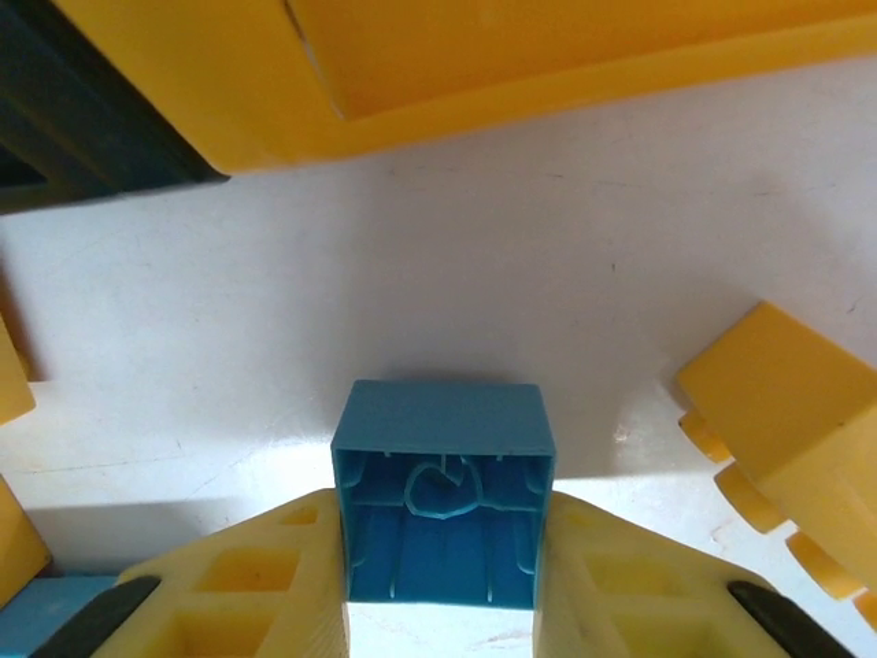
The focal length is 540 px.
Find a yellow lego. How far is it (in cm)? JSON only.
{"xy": [784, 403], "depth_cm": 7.2}
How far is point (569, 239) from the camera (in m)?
0.09
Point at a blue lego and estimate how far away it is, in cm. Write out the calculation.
Location: (425, 494)
Edges: (437, 602), (446, 381)
Size in pixels = √((446 − 437)² + (602 − 381)²) = 221 px
True size ≈ 3.6 cm
Distance = focal length × true size / size in pixels = 540 × 3.6 / 221 = 8.8 cm
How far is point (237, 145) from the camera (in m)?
0.05
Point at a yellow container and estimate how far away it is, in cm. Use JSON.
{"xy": [269, 82], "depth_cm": 4.7}
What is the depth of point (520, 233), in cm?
8.8
